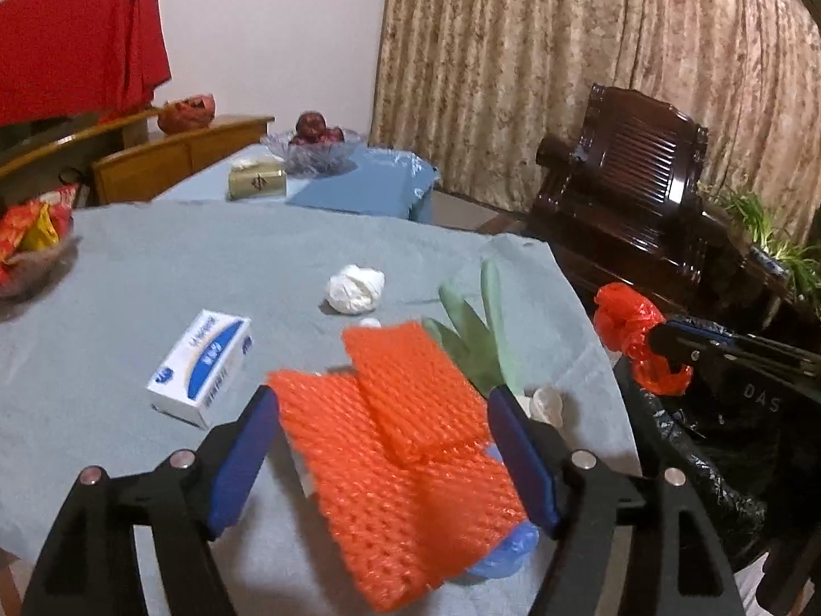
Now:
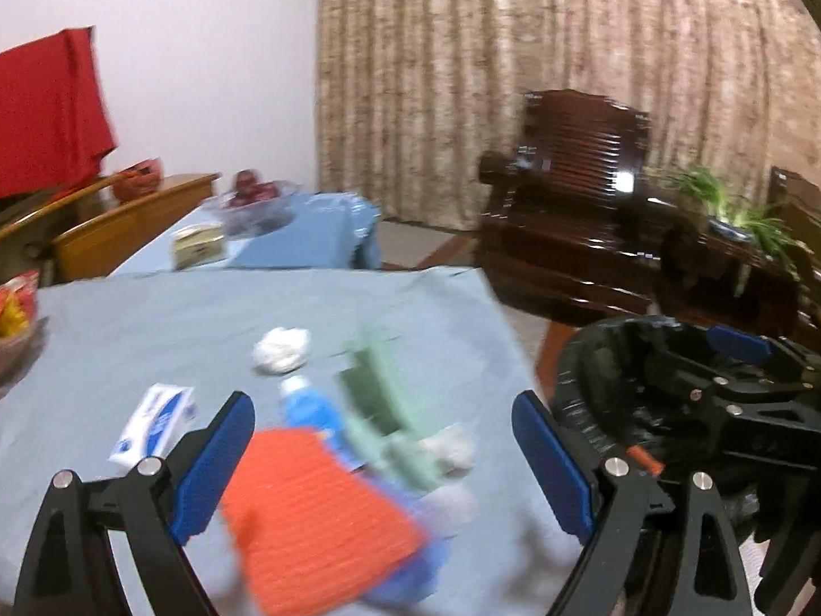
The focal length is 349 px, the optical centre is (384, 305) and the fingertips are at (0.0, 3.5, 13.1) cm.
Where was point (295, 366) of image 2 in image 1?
[366, 309]
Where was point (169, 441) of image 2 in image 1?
[219, 375]
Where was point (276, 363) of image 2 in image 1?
[351, 303]
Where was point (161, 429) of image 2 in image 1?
[212, 362]
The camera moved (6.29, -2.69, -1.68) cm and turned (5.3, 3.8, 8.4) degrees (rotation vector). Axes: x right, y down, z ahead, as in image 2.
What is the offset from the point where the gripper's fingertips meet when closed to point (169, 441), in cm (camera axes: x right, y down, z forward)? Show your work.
Match in image 1: (219, 375)
Lens distortion: too large to triangulate
Depth ≈ 25.7 cm
Right of the camera ≈ -19.8 cm
Down from the camera ≈ 12.6 cm
Offset = (right, down, depth) − fingertips = (-19.8, 12.6, 25.7) − (0.0, 3.5, 13.1) = (-19.8, 9.1, 12.6) cm
Between the fingers? no
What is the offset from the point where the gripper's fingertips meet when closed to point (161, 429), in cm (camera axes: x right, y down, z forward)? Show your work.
Match in image 1: (212, 362)
Lens distortion: too large to triangulate
Depth ≈ 26.0 cm
Right of the camera ≈ -20.7 cm
Down from the camera ≈ 11.6 cm
Offset = (right, down, depth) − fingertips = (-20.7, 11.6, 26.0) − (0.0, 3.5, 13.1) = (-20.7, 8.1, 12.9) cm
Between the fingers? no
